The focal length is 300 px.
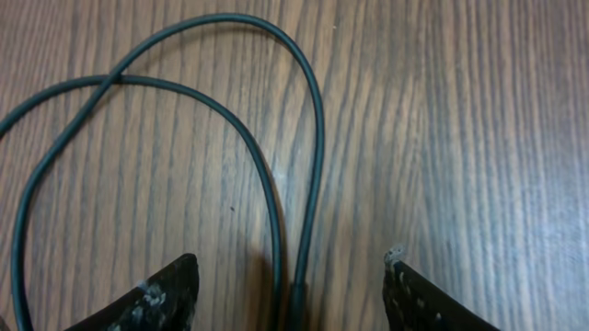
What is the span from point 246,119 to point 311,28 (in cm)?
5.5

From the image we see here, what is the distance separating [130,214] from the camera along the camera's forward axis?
146mm

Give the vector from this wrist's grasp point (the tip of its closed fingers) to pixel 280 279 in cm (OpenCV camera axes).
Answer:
(-0.6, 1.5, 3.4)

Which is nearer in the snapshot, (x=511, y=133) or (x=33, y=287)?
(x=511, y=133)

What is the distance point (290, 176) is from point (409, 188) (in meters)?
0.052

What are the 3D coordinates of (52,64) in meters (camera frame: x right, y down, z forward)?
(-0.138, -0.057, 0.168)

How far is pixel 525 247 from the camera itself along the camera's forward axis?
0.386ft

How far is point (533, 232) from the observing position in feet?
0.387

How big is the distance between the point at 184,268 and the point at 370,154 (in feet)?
0.287

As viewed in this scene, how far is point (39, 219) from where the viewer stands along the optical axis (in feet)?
0.507

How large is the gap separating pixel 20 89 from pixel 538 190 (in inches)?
10.44

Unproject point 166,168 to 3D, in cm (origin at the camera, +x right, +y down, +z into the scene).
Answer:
(-6.4, 0.1, 14.7)

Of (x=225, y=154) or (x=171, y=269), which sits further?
(x=225, y=154)

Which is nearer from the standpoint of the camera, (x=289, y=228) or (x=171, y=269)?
(x=171, y=269)

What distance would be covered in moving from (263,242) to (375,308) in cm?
5.4

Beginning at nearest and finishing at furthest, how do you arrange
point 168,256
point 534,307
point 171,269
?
point 171,269 < point 534,307 < point 168,256

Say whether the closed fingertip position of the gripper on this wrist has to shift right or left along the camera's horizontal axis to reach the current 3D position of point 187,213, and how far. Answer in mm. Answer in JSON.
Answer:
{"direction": "left", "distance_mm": 50}

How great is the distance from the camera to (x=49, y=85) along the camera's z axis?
0.166 metres

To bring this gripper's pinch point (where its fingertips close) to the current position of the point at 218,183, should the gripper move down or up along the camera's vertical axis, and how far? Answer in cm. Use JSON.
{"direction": "up", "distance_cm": 2.6}

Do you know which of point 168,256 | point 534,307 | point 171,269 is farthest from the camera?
point 168,256

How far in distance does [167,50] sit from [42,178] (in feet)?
0.314

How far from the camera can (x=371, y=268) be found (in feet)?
0.412

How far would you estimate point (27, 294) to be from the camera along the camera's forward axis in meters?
0.149

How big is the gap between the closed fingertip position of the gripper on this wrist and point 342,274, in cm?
4.0

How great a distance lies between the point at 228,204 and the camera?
0.139m

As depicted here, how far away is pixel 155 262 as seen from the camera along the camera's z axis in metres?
0.141

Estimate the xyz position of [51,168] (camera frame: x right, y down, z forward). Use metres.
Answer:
(-0.130, 0.001, 0.158)
